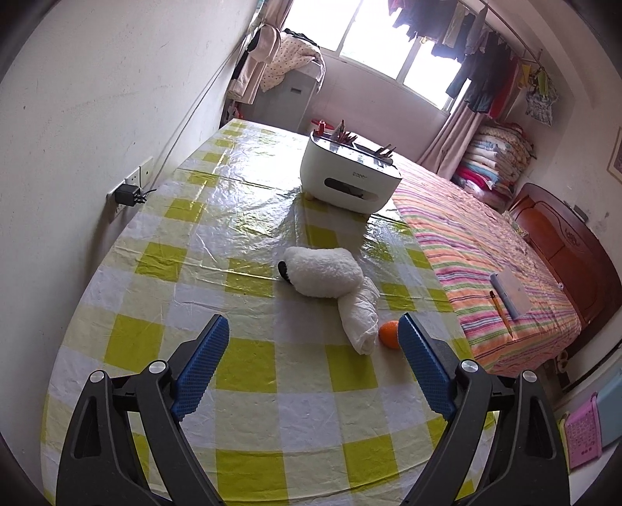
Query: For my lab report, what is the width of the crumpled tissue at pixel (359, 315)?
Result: Something like 4.5 centimetres.
